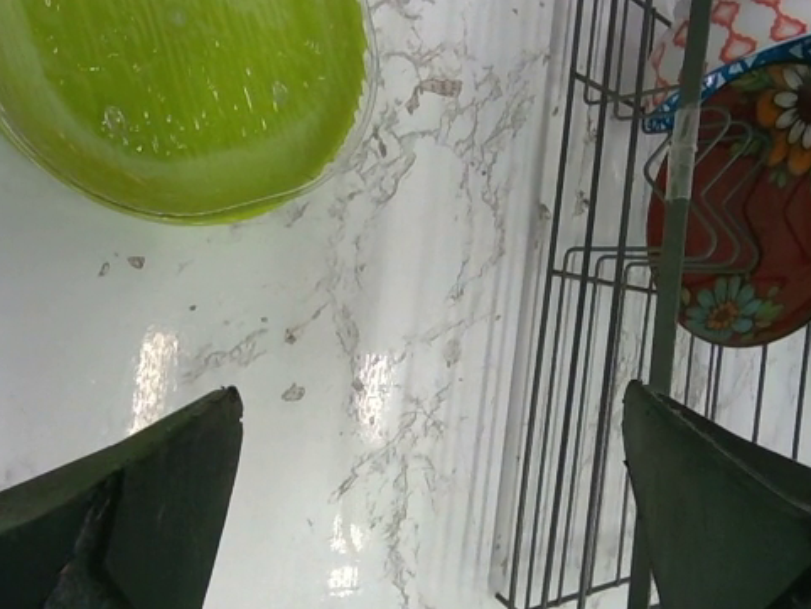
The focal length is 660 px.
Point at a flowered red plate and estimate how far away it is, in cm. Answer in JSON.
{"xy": [786, 194], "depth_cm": 35.7}
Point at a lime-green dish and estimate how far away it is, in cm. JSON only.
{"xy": [176, 59], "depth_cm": 24.3}
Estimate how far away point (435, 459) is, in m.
0.347
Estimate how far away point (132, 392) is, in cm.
24.7
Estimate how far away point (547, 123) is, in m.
0.381
